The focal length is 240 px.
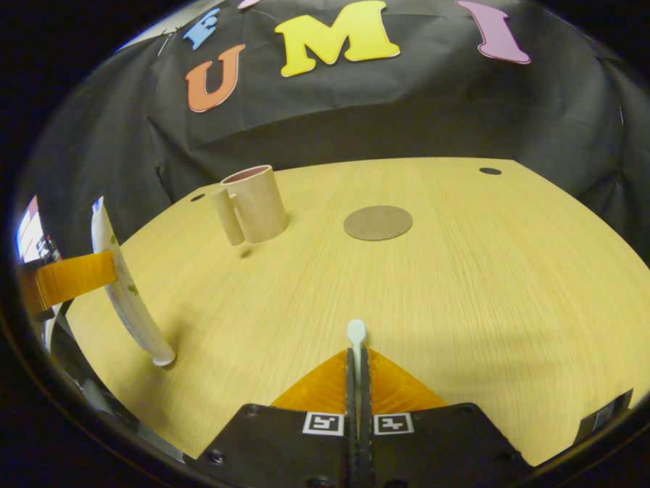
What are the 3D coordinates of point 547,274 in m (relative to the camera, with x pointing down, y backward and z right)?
(0.035, -0.153, 0.224)

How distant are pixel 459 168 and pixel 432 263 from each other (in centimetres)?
39.9

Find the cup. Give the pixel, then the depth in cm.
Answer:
(254, 202), 30.3 cm

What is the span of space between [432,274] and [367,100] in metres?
0.579

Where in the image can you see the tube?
(122, 287)

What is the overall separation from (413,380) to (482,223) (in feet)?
0.860

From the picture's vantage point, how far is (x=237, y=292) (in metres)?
0.250

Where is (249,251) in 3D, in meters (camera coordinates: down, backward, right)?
(0.012, -0.323, -0.109)

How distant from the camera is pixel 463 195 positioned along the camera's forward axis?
34.3 centimetres

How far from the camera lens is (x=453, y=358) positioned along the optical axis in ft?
0.421

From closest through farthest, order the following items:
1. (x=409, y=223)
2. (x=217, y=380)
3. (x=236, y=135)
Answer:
(x=217, y=380), (x=409, y=223), (x=236, y=135)

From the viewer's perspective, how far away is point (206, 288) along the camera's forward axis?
27.0 cm

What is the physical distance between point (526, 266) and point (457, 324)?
0.118 metres

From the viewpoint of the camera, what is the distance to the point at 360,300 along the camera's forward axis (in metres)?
0.205

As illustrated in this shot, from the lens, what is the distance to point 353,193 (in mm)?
436

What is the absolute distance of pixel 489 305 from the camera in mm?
155

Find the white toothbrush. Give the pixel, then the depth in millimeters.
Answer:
[356,332], 156 millimeters

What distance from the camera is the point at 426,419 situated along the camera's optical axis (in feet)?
0.180

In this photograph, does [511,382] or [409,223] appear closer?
[511,382]

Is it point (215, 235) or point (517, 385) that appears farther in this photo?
point (215, 235)

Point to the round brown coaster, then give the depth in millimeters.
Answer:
(378, 222), 319 millimeters
